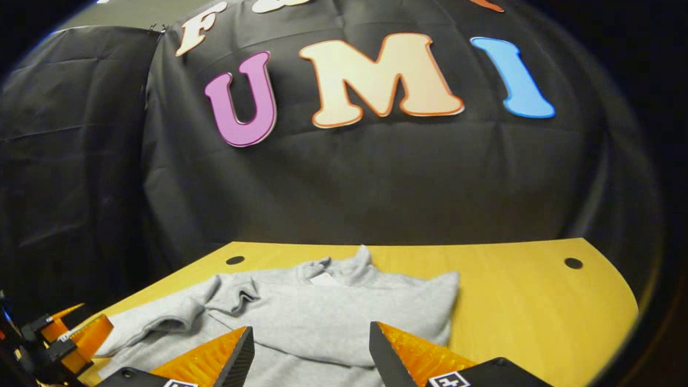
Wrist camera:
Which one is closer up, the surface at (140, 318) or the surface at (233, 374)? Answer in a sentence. Looking at the surface at (140, 318) and the surface at (233, 374), what sits nearer the lens is the surface at (233, 374).
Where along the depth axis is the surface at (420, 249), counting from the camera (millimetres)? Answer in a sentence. The camera sees the surface at (420, 249) at a depth of 544 millimeters.
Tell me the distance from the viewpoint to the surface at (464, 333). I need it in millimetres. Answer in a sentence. The distance between the camera and the surface at (464, 333) comes out to 228 millimeters.
